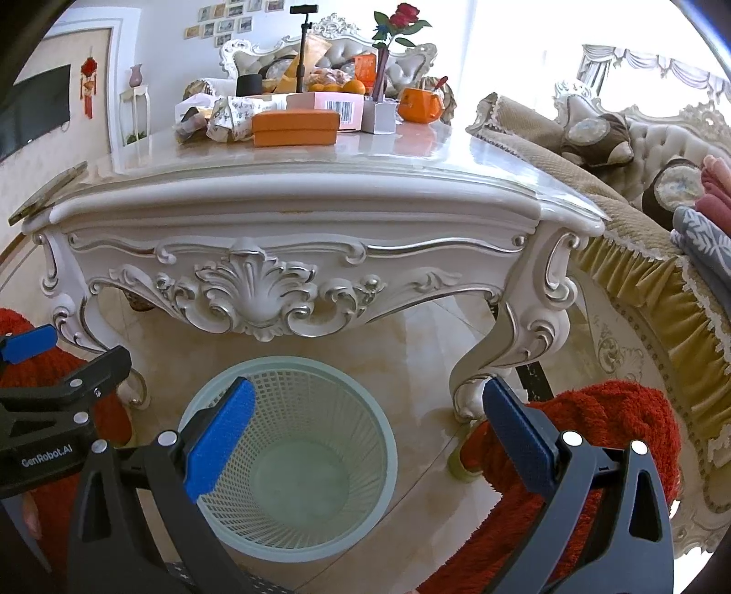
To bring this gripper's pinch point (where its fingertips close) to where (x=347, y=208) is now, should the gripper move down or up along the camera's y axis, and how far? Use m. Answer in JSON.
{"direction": "up", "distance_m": 0.108}

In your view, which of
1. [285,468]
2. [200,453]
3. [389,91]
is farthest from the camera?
[389,91]

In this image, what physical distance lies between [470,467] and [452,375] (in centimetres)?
18.7

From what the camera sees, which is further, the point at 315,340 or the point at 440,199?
the point at 315,340

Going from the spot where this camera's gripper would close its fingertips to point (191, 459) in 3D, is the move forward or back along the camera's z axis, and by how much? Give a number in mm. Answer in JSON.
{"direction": "back", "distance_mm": 73}

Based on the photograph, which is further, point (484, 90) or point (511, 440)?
point (484, 90)

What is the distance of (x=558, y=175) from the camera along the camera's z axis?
0.73 m

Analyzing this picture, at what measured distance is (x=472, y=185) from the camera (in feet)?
0.67

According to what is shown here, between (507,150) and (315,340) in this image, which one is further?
(507,150)

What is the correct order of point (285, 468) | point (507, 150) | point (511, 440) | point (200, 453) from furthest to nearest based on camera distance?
point (507, 150)
point (285, 468)
point (511, 440)
point (200, 453)

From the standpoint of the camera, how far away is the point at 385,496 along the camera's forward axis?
0.23 metres

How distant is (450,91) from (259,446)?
6.035 feet

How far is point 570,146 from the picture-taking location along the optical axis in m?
1.02

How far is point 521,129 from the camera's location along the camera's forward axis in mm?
1188

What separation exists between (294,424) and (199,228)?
352 millimetres

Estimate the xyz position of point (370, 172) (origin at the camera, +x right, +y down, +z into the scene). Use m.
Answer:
(0.000, -0.089, 0.183)

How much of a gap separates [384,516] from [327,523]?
102 millimetres

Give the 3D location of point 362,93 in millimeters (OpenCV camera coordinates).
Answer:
(-22, -623, 683)

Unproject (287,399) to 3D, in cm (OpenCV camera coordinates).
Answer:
(-12.2, 14.8, 38.2)

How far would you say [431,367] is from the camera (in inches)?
25.44

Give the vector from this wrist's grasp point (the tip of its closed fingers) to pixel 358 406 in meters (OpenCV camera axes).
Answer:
(-0.015, 0.095, 0.198)

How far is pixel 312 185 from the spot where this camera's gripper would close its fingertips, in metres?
0.13

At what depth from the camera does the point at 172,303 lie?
27.0 centimetres

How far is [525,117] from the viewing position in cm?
116.5

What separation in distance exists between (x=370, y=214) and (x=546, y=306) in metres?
0.25

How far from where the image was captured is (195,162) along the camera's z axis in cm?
16.4

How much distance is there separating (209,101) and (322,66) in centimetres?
173.5
